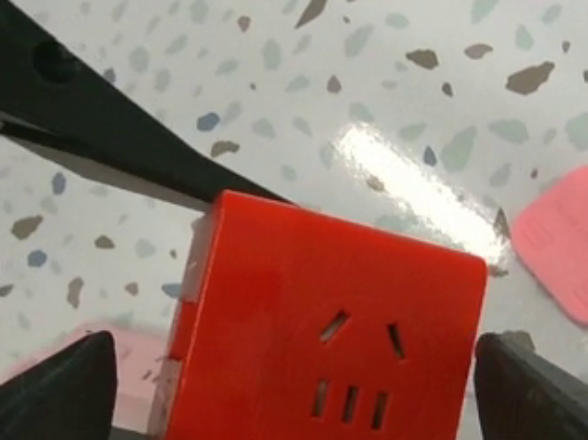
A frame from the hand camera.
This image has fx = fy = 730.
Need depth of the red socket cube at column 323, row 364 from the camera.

That's 14.2 centimeters.

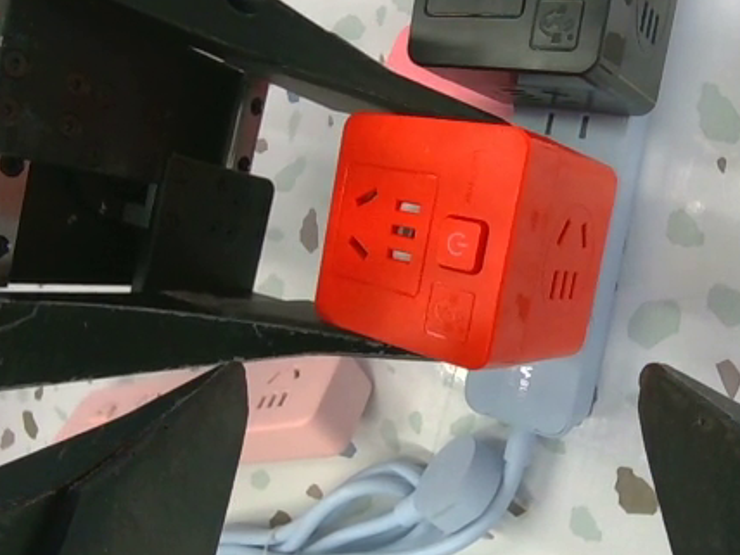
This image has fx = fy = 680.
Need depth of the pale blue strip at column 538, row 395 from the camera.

That's 24.0 centimeters.

